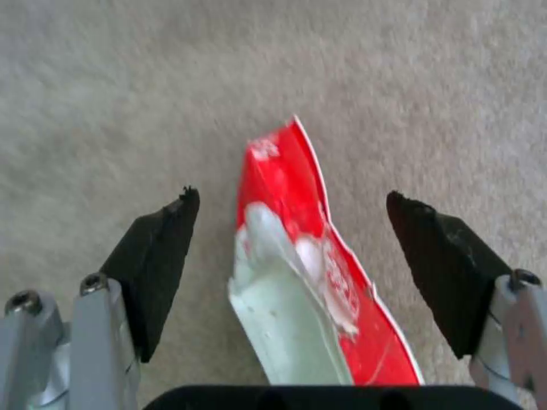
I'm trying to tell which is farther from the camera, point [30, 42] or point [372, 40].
point [372, 40]
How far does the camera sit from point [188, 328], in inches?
6.7
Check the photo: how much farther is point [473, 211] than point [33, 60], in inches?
2.2
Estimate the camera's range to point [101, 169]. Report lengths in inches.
7.1
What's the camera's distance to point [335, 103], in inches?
9.2
